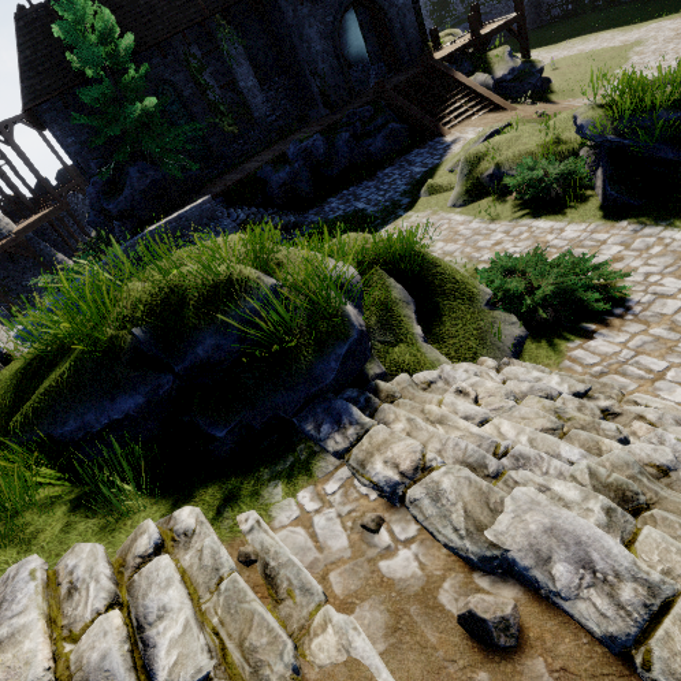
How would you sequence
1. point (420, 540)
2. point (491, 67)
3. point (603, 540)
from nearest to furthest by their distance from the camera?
point (603, 540)
point (420, 540)
point (491, 67)

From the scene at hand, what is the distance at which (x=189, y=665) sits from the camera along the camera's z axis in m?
2.15

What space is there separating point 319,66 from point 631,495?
79.9ft

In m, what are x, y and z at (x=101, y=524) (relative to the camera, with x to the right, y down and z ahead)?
(-1.99, 1.55, 3.56)

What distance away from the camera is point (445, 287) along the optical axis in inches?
271

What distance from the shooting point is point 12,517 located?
3275 millimetres

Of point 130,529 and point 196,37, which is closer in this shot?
point 130,529

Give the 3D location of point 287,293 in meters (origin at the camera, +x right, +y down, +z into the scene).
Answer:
(-0.57, -0.50, 4.82)

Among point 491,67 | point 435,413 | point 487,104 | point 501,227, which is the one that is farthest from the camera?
point 491,67

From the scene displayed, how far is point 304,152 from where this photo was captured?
63.4ft

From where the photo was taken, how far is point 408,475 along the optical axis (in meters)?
3.29

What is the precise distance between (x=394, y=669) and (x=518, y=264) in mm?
6312

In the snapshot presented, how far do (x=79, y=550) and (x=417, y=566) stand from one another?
7.83ft

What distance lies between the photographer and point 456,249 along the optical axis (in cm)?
1071

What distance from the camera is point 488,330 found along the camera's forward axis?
6348 millimetres

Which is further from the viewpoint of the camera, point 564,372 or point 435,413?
point 564,372

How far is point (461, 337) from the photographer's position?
6268 millimetres

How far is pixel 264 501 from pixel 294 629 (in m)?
1.17

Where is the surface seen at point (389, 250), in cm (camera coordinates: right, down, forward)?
(77, -139, 703)

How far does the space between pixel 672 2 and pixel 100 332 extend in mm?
40169

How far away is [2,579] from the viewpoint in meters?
2.82

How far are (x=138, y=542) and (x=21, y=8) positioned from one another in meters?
26.9

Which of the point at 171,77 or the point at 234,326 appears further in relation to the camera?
the point at 171,77
